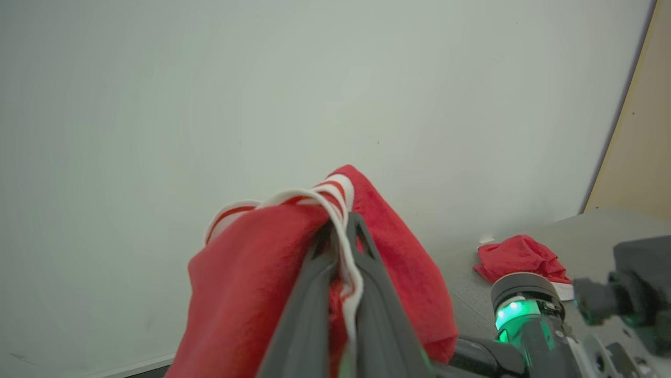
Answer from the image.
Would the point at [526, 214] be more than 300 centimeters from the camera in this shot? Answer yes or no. No.
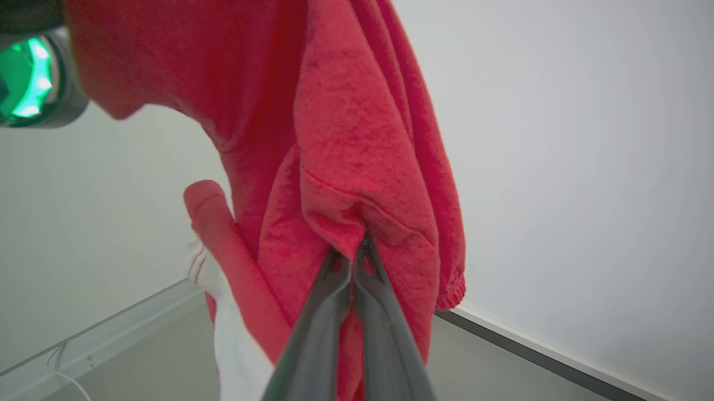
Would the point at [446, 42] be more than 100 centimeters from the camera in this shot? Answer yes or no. No.
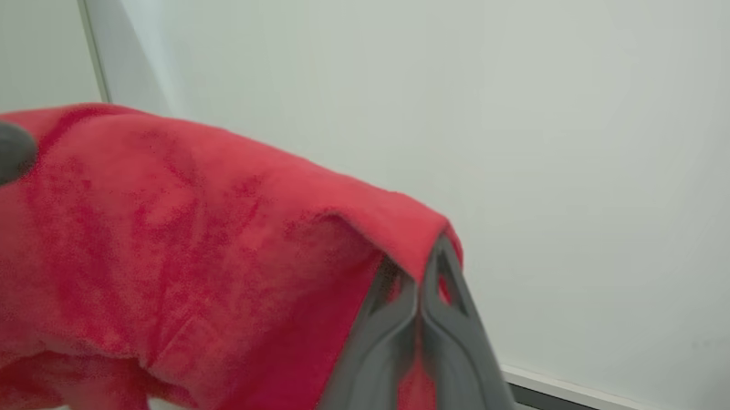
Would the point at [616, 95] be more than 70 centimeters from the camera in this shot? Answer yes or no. No.
